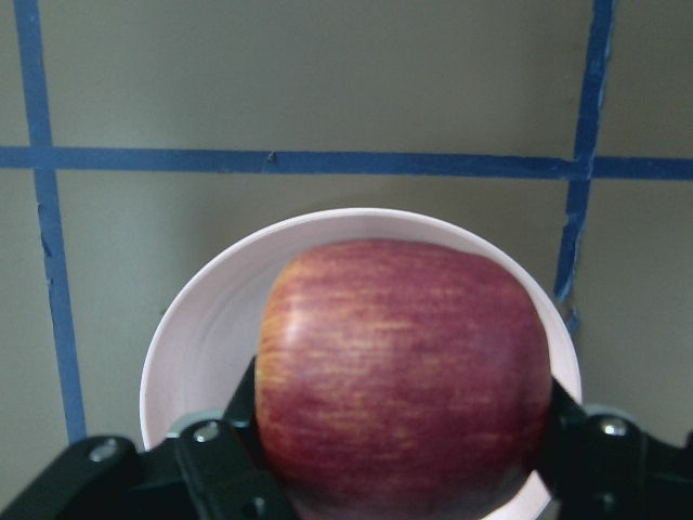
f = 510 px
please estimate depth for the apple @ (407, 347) Around 122 millimetres.
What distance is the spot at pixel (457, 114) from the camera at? 218 millimetres, roughly.
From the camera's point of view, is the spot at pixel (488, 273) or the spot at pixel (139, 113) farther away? the spot at pixel (139, 113)
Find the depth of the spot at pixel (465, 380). Estimated at 118 millimetres.
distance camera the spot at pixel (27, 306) Somewhere near 238 millimetres.
